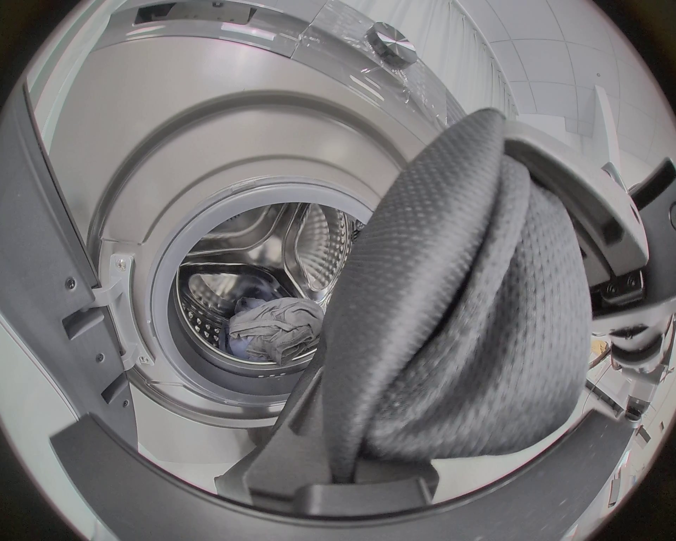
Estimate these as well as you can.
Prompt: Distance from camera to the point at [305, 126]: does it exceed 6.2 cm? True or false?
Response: true

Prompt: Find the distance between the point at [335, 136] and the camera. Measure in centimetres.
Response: about 15.0 cm

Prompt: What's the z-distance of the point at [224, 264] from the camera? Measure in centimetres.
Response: about 41.0 cm

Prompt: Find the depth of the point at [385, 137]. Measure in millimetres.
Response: about 162 mm

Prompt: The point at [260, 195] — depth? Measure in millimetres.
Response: about 137 mm

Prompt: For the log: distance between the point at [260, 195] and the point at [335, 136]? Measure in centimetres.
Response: about 9.0 cm

